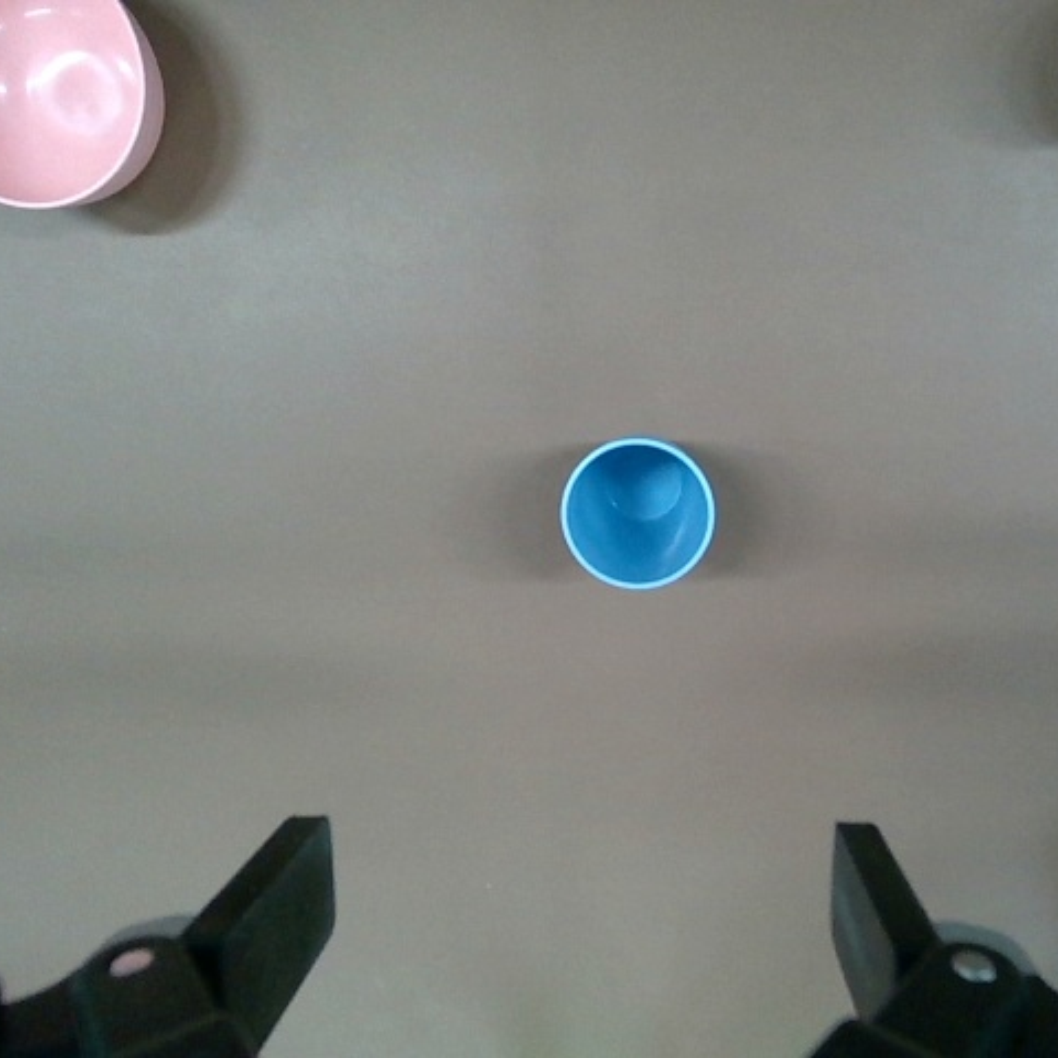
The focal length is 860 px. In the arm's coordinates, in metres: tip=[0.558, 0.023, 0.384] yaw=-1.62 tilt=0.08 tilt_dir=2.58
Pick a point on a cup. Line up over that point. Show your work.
Cup: pixel (638, 501)
Where the gripper would land: (647, 515)
Error right in the image ≈ -0.006 m
Error up in the image ≈ 0.009 m
Image right, in the arm's axes = (cos(yaw), sin(yaw)) = (cos(-1.62), sin(-1.62)) = (-0.049, -0.999)
Image up, in the arm's axes = (-sin(yaw), cos(yaw)) = (0.999, -0.049)
Move = error right × image right + error up × image up = -0.006 × (-0.049, -0.999) + 0.009 × (0.999, -0.049) = (0.009, 0.006) m
New position = tip + move = (0.558, 0.023) + (0.009, 0.006) = (0.567, 0.029) m
Distance to move = √(0.009² + 0.006²) = 0.011 m
Lined up to begin with (within 0.02 m)? 0.011 < 0.02, so yes
